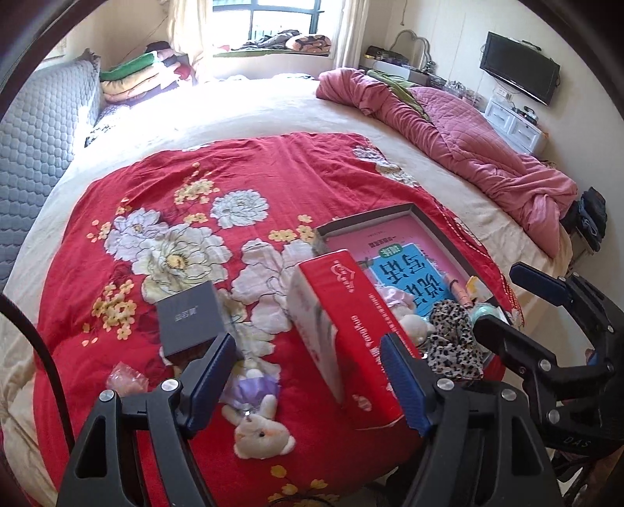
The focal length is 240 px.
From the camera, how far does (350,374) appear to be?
7.70 inches

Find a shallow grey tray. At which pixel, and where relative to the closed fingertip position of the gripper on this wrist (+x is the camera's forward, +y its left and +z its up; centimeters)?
(371, 217), offset (26.5, -10.6, 13.1)

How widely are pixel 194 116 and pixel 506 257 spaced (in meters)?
1.125

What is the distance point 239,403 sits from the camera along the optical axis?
0.700 feet

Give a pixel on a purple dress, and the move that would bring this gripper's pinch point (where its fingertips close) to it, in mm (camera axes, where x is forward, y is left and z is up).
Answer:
(255, 390), offset (91, 56, -86)

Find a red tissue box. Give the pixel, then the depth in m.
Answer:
(351, 332), 0.206 m

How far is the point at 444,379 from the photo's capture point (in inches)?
2.93

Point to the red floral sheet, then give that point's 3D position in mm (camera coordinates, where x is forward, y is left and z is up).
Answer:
(203, 168), at (466, 240, 236)

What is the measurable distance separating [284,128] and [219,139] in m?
0.207

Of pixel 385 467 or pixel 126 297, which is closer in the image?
pixel 385 467

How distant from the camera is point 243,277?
0.321m

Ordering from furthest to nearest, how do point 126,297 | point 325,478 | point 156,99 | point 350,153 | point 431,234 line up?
1. point 156,99
2. point 350,153
3. point 431,234
4. point 126,297
5. point 325,478

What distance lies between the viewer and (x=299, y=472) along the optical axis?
189 millimetres

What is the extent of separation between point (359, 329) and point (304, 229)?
0.227 m

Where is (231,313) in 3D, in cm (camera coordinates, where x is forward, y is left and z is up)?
(29.5, 10.2, -5.3)

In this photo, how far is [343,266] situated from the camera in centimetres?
24.9

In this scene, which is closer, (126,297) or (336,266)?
(336,266)

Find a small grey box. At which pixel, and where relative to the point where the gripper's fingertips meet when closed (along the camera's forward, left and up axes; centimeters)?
(191,320), offset (9.0, 12.0, -1.4)

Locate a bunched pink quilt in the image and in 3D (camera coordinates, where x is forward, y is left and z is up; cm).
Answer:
(468, 133), at (60.5, -56.5, 49.8)

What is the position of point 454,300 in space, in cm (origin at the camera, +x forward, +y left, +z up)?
(33.6, -23.5, -4.5)

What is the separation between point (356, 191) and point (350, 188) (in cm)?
1.6

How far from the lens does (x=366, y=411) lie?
0.182m

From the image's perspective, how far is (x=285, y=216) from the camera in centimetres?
40.6
